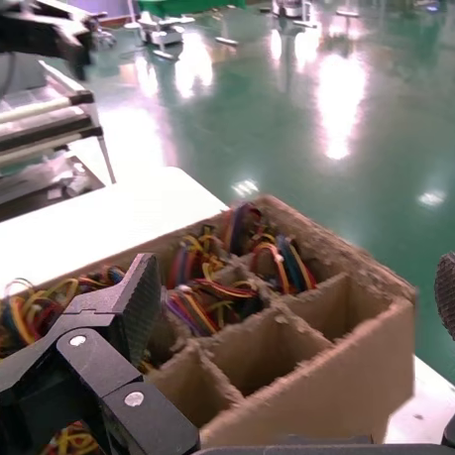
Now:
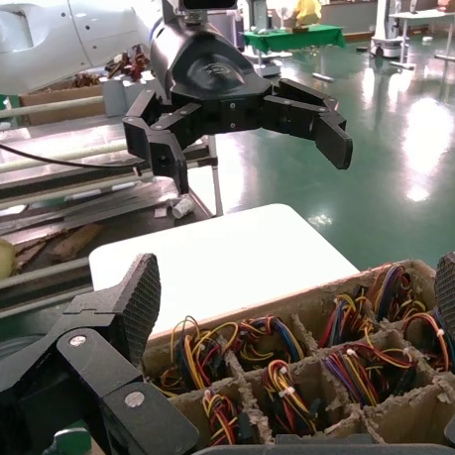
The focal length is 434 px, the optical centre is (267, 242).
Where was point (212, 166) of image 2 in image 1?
[97, 136]
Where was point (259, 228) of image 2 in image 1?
[148, 194]
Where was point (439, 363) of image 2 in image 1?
[286, 293]
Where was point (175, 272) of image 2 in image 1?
[56, 248]
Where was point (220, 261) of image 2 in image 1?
[105, 231]
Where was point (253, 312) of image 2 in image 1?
[93, 269]
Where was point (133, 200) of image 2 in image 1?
[22, 184]
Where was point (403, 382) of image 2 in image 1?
[248, 316]
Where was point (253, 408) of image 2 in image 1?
hidden
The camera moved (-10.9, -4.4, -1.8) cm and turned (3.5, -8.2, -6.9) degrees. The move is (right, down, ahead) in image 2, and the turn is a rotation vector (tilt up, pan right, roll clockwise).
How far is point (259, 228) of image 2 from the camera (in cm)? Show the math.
Match in image 1: (148, 194)
Lens distortion: small
Without the rotation = (148, 194) rotated by (-3.5, 8.2, 6.9) degrees = (218, 212)
Disparity in x = 218 - 259 = -41 px
Pixels from centre = 218 - 267 = -49 px
Depth = (focal length * move right - pixels from centre * move ahead) / disparity = (434 * (-10.9) - (-49) * (-1.8)) / (-41) = (-4730.6 - 88.2) / (-41) = -4818.8 / (-41) = 117.5 cm
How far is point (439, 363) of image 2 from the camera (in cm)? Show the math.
Match in image 1: (286, 293)
Lens distortion: small
Without the rotation = (286, 293) rotated by (-3.5, 8.2, 6.9) degrees = (341, 327)
Disparity in x = 341 - 439 = -98 px
Pixels from centre = 341 - 267 = 74 px
Depth = (focal length * move right - pixels from centre * move ahead) / disparity = (434 * (-10.9) - 74 * (-1.8)) / (-98) = (-4730.6 - (-133.2)) / (-98) = -4597.4 / (-98) = 46.9 cm
